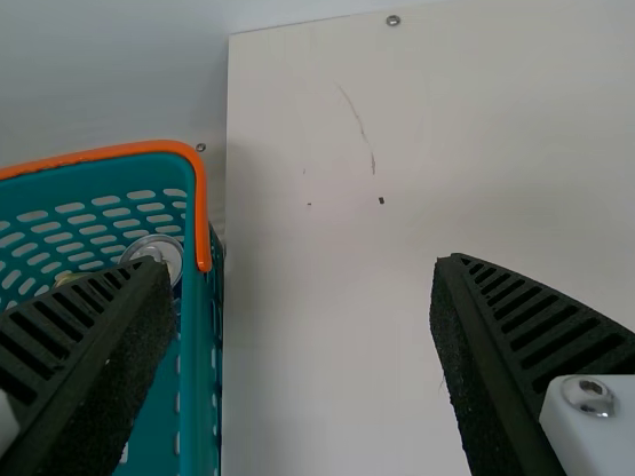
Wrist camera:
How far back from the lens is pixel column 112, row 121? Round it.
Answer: Depth: 56 cm.
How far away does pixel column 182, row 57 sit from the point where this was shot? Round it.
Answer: I'd estimate 48 cm.
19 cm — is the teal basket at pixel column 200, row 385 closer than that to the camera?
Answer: no
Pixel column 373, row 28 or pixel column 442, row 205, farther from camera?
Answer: Pixel column 373, row 28 is farther.
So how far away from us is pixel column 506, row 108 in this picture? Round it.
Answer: The camera is 38 cm from pixel column 506, row 108.
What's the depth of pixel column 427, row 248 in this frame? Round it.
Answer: That's 33 cm.
